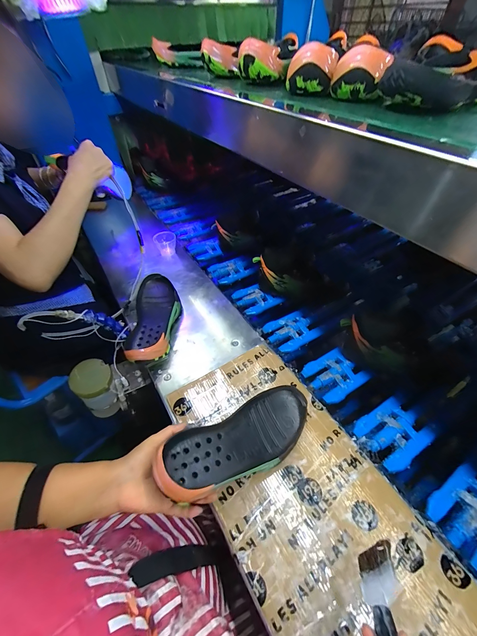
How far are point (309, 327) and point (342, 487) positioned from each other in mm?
344

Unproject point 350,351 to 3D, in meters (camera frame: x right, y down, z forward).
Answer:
(0.248, 0.074, 0.596)

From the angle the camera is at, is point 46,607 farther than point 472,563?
No

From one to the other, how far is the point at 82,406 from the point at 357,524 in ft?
2.94

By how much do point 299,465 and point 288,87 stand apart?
626 millimetres

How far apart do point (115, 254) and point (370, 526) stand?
144.0 centimetres

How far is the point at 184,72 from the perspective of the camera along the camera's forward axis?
83.9 centimetres

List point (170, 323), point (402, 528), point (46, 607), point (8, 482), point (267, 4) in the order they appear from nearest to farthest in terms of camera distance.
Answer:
point (46, 607) → point (8, 482) → point (402, 528) → point (170, 323) → point (267, 4)

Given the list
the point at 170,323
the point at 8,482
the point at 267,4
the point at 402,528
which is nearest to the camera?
the point at 8,482

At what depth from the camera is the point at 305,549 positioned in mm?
346

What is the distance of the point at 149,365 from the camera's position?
541 mm

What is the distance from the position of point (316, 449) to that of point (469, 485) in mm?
248

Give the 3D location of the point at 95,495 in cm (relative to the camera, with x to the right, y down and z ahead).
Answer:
(-16.9, 20.9, 31.8)

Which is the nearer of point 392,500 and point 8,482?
point 8,482

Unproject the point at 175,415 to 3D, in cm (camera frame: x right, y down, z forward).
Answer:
(-10.9, 16.9, 46.6)

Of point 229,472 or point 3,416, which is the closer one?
point 229,472

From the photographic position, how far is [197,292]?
694 mm

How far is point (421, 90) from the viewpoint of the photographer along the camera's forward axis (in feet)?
1.07

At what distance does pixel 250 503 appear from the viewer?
38.1cm

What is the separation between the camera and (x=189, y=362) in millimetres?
545

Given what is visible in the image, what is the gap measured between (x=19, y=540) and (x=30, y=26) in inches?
32.31

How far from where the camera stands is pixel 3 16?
1.426 ft

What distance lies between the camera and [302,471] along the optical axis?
40.6 cm
